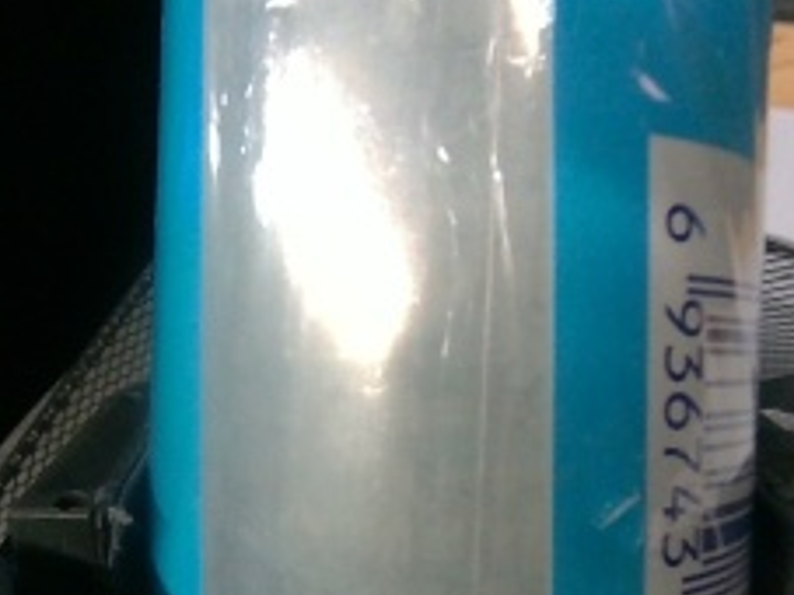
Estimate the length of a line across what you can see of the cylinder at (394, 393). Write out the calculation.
Physical span ≈ 5.6 cm
Edge pixels: (154, 387), (755, 403)
Span in the image = sqrt((755 - 154)^2 + (403 - 387)^2) = 601 px
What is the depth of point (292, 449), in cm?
6.4
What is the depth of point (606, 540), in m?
0.063
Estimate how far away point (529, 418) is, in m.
0.061
